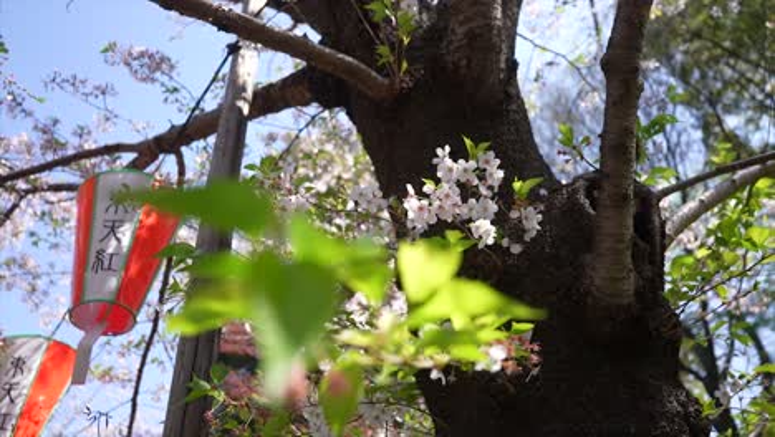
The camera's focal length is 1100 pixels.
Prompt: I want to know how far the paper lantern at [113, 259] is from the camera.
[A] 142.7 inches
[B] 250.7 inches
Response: A

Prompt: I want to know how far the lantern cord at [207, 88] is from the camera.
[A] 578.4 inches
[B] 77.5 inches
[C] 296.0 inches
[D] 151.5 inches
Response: D

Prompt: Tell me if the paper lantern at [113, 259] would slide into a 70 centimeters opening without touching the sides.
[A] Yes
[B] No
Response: A

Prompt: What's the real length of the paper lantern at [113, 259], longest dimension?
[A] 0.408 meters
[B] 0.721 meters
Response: B

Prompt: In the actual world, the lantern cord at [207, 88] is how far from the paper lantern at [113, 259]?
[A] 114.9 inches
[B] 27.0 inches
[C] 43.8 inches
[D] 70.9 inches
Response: B

